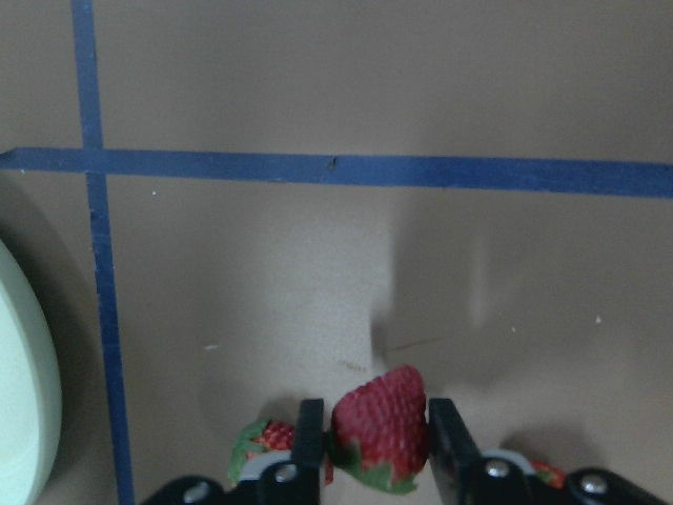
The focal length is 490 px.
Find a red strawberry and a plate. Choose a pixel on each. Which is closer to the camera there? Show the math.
Red strawberry: pixel (380, 428), depth ≈ 13.8 cm
Plate: pixel (28, 368), depth ≈ 19.0 cm
Comparison: 13.8 < 19.0
Answer: red strawberry
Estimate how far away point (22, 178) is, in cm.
20.6
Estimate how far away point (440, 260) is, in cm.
16.1
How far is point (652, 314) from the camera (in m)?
0.14
